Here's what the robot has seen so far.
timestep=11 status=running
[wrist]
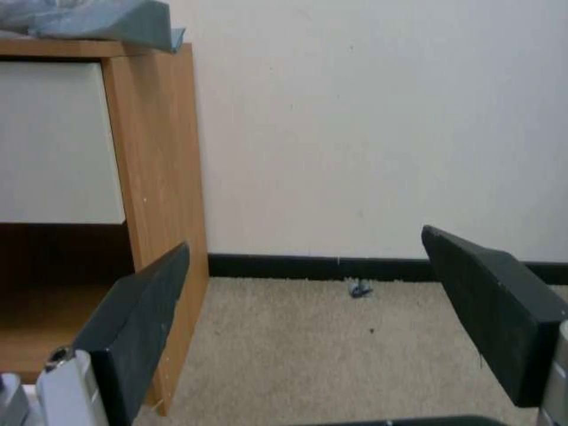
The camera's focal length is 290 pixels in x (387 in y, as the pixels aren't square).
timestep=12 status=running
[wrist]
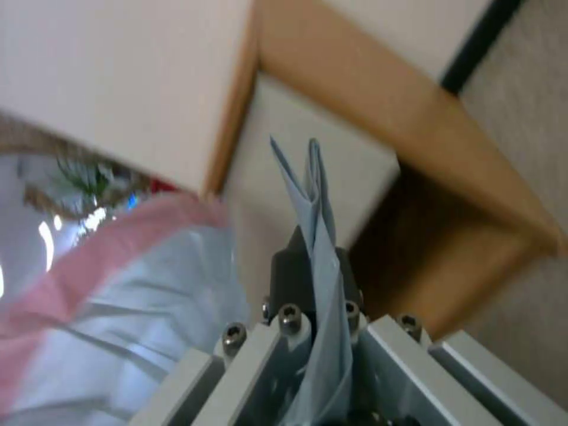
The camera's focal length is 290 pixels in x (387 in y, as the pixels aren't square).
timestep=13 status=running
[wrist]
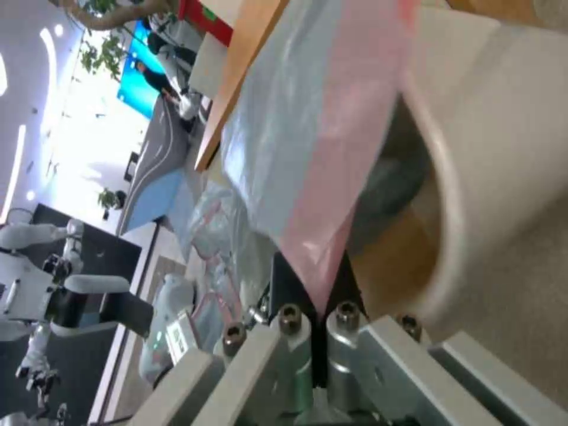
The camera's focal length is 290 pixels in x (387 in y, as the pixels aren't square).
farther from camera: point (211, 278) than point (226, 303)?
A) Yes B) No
A
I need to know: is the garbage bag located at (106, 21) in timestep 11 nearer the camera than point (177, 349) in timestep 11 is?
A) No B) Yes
B
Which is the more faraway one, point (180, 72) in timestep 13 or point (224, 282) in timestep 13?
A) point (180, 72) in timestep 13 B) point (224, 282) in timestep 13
A
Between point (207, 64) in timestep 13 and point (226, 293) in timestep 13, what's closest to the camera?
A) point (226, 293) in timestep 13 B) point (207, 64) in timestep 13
A
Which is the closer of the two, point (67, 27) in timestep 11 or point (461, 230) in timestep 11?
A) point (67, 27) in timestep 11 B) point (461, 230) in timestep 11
A
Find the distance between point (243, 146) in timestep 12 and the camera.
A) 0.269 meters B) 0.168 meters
A
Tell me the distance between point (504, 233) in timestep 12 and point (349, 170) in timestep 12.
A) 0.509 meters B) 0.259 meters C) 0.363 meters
B
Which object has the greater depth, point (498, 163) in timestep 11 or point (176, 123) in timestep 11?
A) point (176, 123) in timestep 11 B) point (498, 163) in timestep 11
B
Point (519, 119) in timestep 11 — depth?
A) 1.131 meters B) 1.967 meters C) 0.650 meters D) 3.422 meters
C
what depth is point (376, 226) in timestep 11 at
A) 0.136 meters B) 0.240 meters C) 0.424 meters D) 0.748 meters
D
